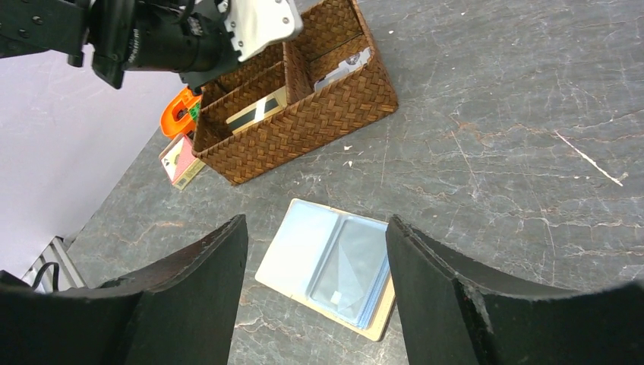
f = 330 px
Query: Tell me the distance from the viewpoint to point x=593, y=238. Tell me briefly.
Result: Depth: 23.8 cm.
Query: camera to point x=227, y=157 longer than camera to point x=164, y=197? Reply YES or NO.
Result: NO
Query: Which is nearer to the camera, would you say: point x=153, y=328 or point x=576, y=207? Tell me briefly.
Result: Point x=153, y=328, by the look of it.
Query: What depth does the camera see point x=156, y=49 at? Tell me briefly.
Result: Depth: 27.3 cm.
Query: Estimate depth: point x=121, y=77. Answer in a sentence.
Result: It's roughly 26.8 cm from the lens.
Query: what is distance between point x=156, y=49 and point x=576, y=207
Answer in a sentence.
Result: The distance is about 36.2 cm.
